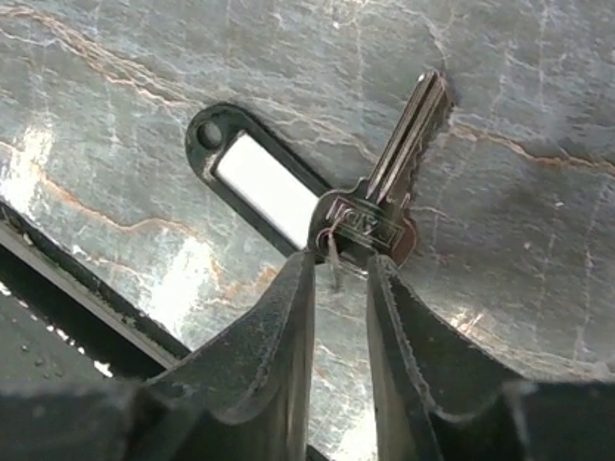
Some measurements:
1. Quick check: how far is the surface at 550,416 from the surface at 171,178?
About 0.146 m
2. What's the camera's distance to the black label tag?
About 0.157 m
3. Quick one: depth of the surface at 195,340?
About 0.187 m
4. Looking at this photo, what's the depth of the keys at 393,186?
About 0.141 m
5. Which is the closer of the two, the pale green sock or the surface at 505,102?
No pale green sock in view, so I can't say.
